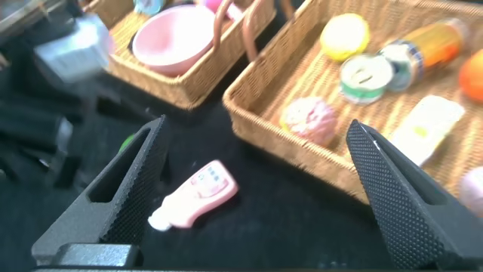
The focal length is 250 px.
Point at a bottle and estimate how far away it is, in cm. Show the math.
Location: (195, 194)
Opposite edges: (155, 228), (230, 172)
Size in pixels = √((230 - 155)² + (228 - 172)²) = 94 px
Actual size ≈ 11.6 cm
Distance = focal length · actual size / size in pixels = 250 · 11.6 / 94 = 30.9 cm
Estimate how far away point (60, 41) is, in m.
0.168
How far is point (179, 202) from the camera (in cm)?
30.8
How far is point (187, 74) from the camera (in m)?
0.376
